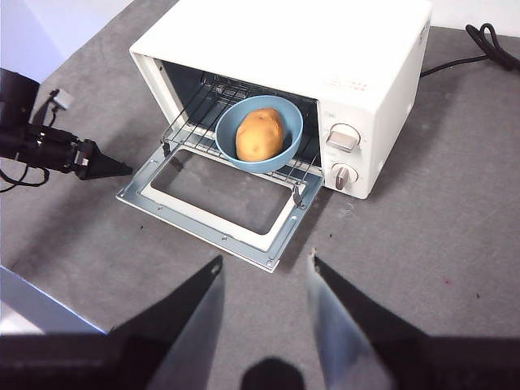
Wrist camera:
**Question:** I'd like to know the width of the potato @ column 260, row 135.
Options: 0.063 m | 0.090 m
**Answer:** 0.063 m

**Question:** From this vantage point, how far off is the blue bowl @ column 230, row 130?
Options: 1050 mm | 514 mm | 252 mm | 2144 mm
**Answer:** 514 mm

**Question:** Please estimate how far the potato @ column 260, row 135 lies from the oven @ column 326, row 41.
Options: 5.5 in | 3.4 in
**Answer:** 5.5 in

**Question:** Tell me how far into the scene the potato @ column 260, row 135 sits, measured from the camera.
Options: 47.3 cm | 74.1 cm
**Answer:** 47.3 cm

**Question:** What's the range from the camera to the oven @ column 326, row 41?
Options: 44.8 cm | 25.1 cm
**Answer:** 44.8 cm

